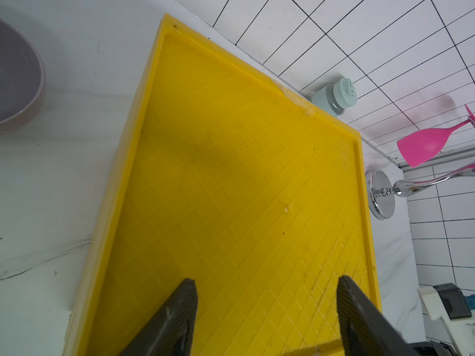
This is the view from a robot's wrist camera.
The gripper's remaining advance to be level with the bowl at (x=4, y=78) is 17.7 cm.
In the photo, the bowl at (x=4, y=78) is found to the left of the gripper.
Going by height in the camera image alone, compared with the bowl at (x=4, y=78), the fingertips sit lower.
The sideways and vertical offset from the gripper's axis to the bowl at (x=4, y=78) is 26.7 cm to the left and 5.7 cm up.
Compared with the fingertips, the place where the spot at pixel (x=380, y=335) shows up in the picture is lower.
